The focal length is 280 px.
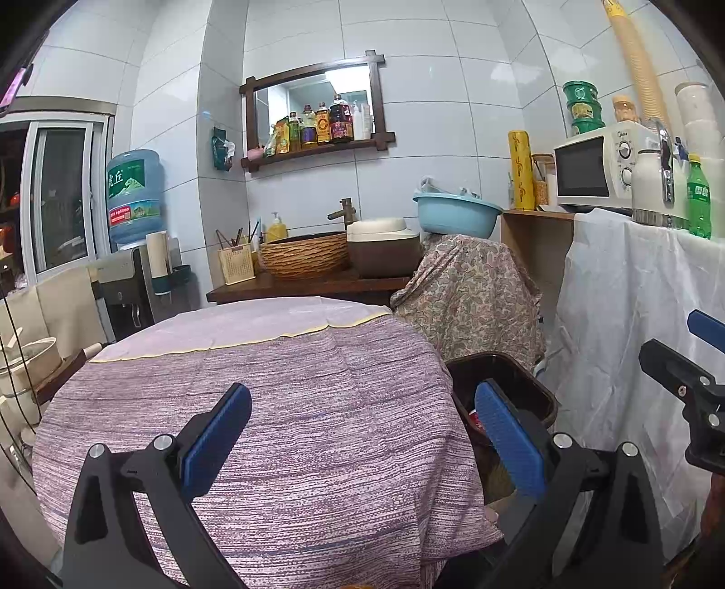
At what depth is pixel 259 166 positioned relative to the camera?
121.2 cm

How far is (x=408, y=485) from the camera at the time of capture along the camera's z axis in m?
0.200

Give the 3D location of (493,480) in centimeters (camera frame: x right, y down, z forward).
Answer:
(28.0, 38.1, 46.6)

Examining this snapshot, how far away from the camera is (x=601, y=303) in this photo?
465mm

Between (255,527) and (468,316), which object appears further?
(468,316)

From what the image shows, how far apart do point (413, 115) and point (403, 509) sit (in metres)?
1.398

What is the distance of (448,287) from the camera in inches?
33.32

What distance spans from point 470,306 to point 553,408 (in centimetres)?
48.2

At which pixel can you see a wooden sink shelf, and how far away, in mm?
(316, 282), 918 mm

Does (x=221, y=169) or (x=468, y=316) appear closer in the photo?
(x=468, y=316)

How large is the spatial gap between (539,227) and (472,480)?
1.228m

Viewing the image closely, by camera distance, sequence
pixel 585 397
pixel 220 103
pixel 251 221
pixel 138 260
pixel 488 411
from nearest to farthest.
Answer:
pixel 488 411
pixel 585 397
pixel 138 260
pixel 220 103
pixel 251 221

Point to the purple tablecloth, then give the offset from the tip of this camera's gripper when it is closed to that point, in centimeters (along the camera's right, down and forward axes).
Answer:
(271, 399), offset (-11.9, 8.8, 20.1)

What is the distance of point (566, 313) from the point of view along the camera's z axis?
0.615 meters

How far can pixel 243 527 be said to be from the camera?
0.504ft

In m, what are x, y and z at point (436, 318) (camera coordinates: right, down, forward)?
(0.232, 0.046, 0.875)

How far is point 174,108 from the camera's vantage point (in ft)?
2.557

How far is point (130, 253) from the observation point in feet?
2.362

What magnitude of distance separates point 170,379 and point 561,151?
1.254 meters
